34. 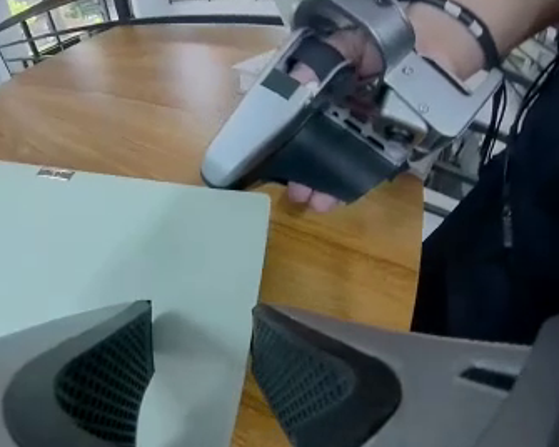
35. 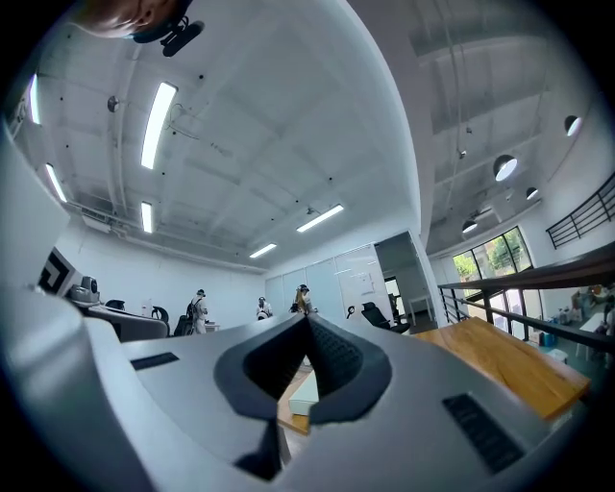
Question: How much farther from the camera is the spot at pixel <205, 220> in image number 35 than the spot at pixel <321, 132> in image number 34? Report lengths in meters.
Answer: 3.705

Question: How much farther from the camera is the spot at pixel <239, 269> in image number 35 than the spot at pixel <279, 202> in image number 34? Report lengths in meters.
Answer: 4.953

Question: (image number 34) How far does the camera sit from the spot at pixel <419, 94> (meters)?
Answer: 0.131

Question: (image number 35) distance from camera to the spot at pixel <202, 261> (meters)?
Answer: 4.171

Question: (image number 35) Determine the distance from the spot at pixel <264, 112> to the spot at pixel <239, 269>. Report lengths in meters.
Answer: 5.007

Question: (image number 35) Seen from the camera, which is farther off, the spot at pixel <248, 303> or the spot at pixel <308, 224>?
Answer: spot at pixel <248, 303>

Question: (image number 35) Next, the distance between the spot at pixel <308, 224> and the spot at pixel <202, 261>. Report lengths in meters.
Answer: 3.769

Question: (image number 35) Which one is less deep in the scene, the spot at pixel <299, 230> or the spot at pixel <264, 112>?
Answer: spot at pixel <264, 112>

